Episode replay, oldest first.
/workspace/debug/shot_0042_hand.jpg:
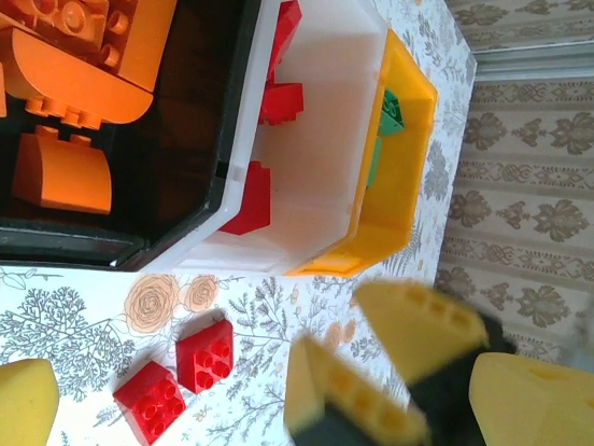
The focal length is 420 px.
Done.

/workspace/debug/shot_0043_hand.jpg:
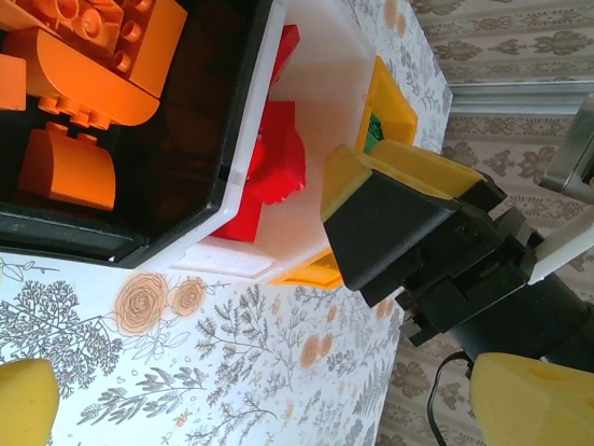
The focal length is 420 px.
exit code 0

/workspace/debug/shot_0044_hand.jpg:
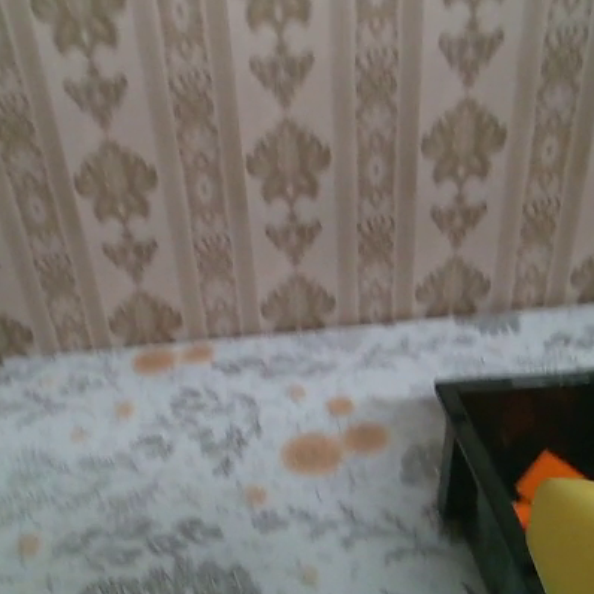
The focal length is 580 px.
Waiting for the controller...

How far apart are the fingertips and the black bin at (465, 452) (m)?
0.230

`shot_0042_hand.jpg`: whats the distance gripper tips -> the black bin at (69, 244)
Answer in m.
0.112

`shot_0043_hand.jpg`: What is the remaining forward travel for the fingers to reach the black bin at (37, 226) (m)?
0.076

